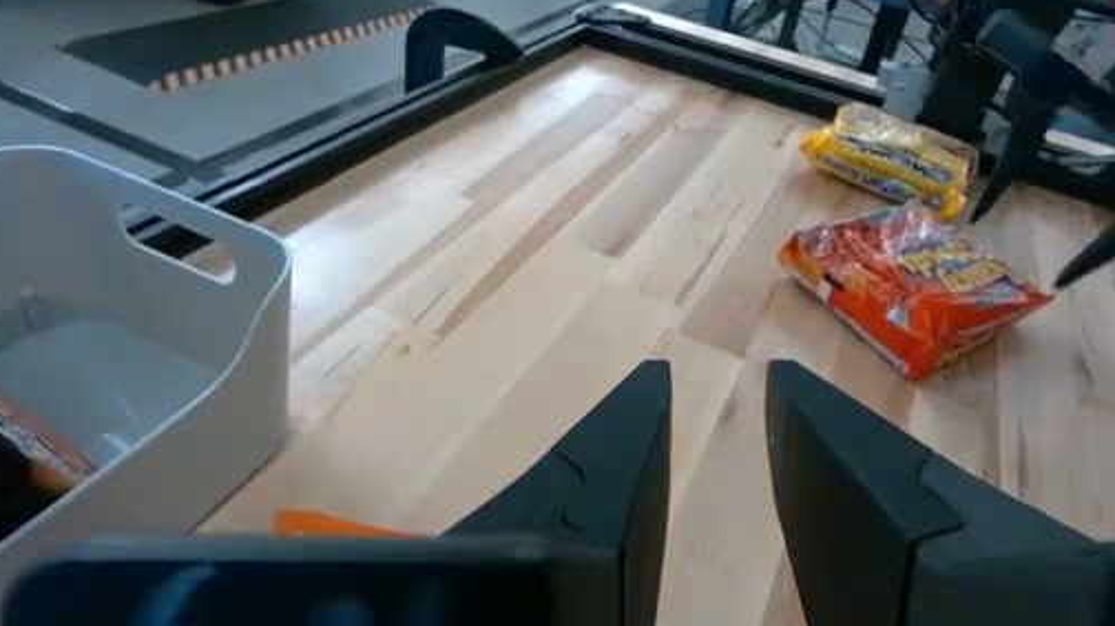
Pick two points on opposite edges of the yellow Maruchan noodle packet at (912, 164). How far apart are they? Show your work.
Physical size ≈ 12.2 cm
Endpoints: (816, 129), (967, 185)
Size in pixels = sqrt((967 - 816)^2 + (185 - 129)^2) = 161 px
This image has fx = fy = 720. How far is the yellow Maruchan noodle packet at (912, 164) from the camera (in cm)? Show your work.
Distance from the camera = focal length * physical size / size in pixels = 720 * 12.2 / 161 = 54.6 cm
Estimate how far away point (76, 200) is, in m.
0.278
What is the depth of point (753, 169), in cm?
56.4
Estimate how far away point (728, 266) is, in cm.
44.4
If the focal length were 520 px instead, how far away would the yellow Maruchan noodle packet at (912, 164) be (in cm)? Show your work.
Distance from the camera = focal length * physical size / size in pixels = 520 * 12.2 / 161 = 39.4 cm
